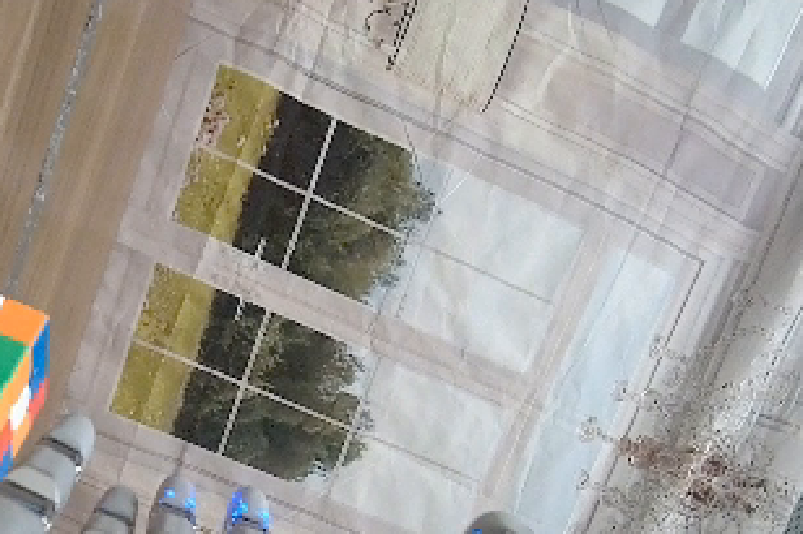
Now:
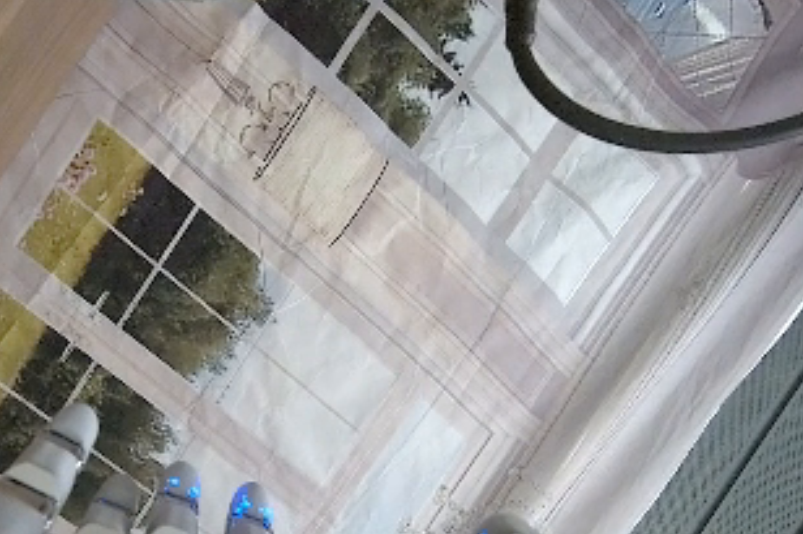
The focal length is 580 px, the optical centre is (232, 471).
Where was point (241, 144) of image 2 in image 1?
[366, 37]
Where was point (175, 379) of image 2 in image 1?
[349, 304]
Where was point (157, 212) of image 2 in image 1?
[297, 138]
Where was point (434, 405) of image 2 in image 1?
[631, 249]
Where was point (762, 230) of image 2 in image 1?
out of view
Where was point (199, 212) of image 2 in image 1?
[338, 124]
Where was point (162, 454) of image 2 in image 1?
[352, 385]
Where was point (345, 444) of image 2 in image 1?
[540, 320]
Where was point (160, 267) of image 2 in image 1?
[311, 194]
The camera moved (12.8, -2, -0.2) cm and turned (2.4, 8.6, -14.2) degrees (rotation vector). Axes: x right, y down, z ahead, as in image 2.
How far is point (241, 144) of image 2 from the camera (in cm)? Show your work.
Same point in image 1: (366, 37)
Lens distortion: small, but non-square pixels can throw off triangulation
Estimated depth ≈ 61.8 cm
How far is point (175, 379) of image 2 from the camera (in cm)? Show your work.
Same point in image 1: (349, 304)
Lens distortion: small, but non-square pixels can throw off triangulation
Estimated depth ≈ 64.0 cm
